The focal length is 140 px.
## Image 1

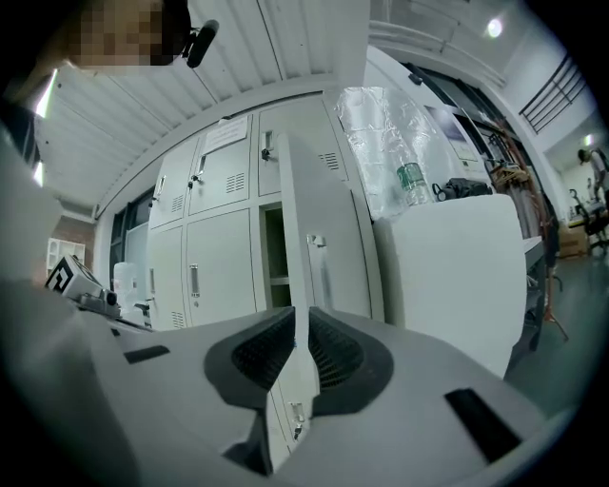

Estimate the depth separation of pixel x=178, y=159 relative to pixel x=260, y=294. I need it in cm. 17 cm behind.
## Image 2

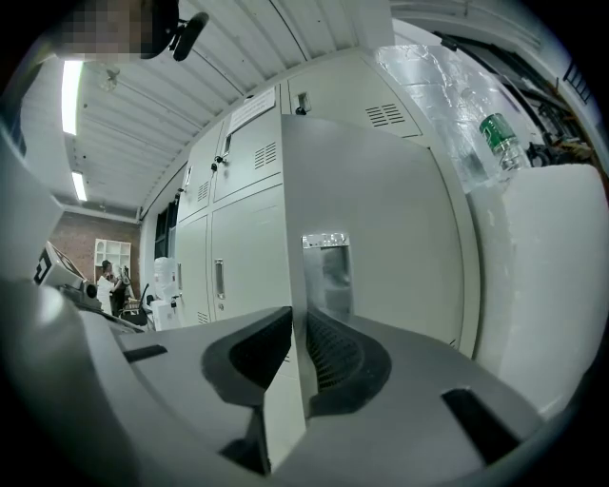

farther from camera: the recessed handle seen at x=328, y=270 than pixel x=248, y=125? no
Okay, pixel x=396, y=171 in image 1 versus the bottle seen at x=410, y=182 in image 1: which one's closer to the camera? The bottle seen at x=410, y=182 in image 1, I think.
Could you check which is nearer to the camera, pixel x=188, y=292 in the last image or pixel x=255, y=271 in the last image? Pretty sure it's pixel x=255, y=271 in the last image.
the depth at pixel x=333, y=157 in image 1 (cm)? Estimated at 39 cm.
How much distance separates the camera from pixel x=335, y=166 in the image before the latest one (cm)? Around 38 cm.
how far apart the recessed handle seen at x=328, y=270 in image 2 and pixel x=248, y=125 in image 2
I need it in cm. 53 cm
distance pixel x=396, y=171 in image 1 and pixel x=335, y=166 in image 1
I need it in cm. About 18 cm.
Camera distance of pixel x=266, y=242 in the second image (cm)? Approximately 30 cm.
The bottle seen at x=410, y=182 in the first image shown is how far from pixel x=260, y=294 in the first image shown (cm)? approx 48 cm
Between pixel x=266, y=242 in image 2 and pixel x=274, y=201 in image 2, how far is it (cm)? Approximately 9 cm.
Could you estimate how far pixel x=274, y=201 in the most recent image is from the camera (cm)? 30 cm, roughly.
